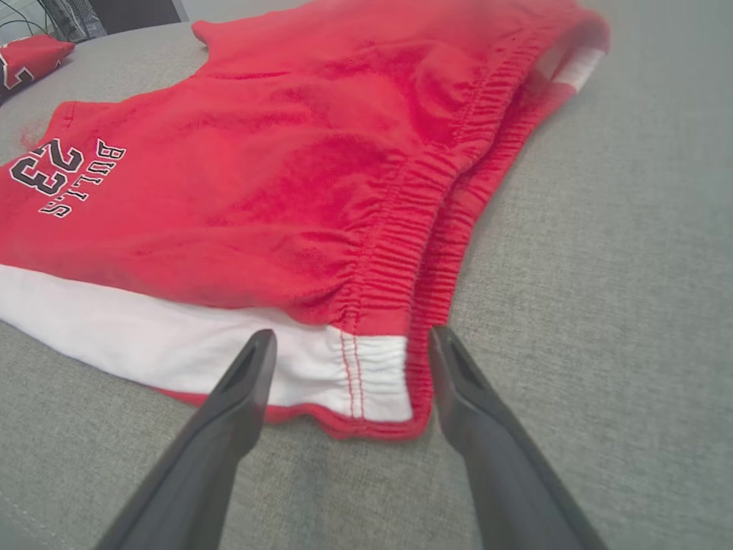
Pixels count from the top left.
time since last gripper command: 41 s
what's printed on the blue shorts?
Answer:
They're red, not blue; print says BULLS 23.
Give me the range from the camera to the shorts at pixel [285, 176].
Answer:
14.9 cm
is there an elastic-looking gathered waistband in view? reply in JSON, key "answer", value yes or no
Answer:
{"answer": "yes"}
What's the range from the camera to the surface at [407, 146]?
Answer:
14.0 cm
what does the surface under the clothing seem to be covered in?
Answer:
It looks like a grey woven fabric.
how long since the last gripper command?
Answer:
It's been 41 s since the last gripper command.
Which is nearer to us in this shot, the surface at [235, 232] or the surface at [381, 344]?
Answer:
The surface at [381, 344]
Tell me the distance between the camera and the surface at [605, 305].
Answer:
11.8 cm
